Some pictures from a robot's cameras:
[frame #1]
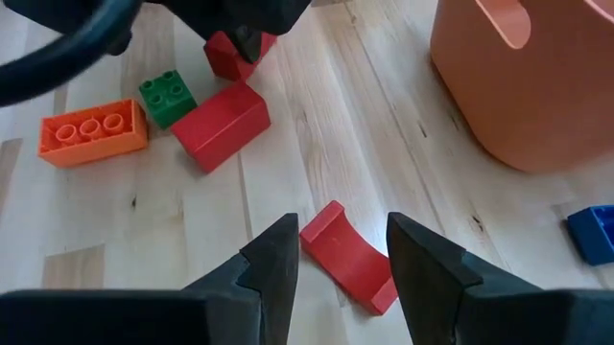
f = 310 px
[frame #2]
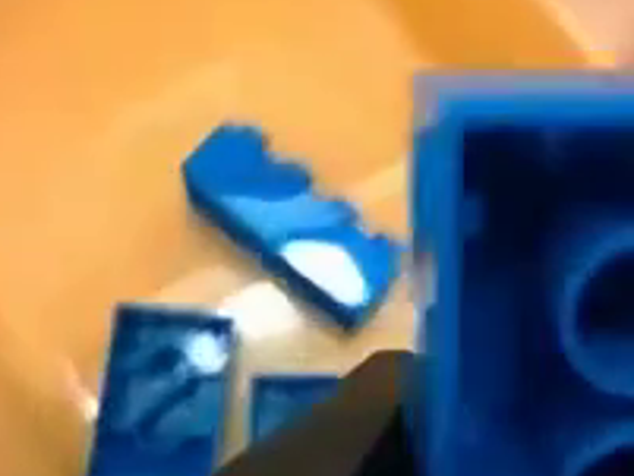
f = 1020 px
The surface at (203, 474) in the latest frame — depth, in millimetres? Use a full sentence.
Seen from the camera, the surface at (203, 474) in the latest frame lies at a depth of 274 mm.
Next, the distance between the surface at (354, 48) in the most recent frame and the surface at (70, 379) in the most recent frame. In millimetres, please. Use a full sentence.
The straight-line distance between the surface at (354, 48) in the most recent frame and the surface at (70, 379) in the most recent frame is 132 mm.
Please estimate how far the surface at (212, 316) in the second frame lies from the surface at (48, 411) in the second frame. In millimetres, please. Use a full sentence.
The distance from the surface at (212, 316) in the second frame to the surface at (48, 411) in the second frame is 50 mm.
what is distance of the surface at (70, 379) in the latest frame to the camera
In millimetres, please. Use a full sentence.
The distance from the camera to the surface at (70, 379) in the latest frame comes out to 296 mm.
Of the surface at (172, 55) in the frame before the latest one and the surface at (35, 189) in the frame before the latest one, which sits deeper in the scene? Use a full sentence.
Between the surface at (172, 55) in the frame before the latest one and the surface at (35, 189) in the frame before the latest one, the object deeper in the scene is the surface at (172, 55) in the frame before the latest one.
